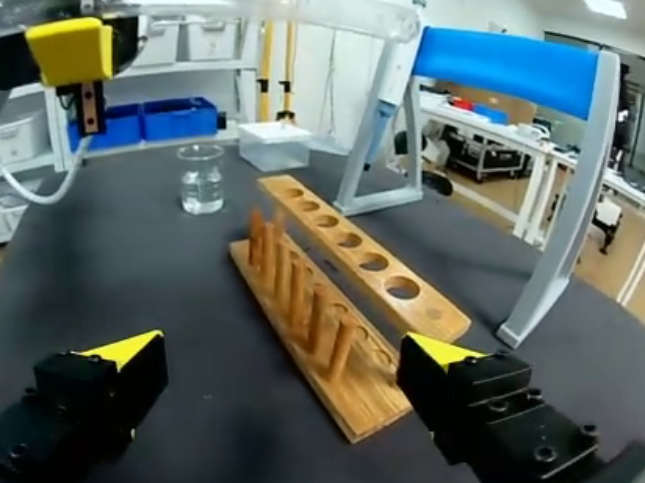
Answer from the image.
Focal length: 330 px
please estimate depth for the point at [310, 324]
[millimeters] 217 mm
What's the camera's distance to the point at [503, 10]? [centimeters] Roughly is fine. 320 cm
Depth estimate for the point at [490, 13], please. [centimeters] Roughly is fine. 311 cm
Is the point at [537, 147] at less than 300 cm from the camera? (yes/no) yes
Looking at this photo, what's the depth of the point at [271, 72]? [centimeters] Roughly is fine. 222 cm
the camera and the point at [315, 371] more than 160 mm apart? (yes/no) yes
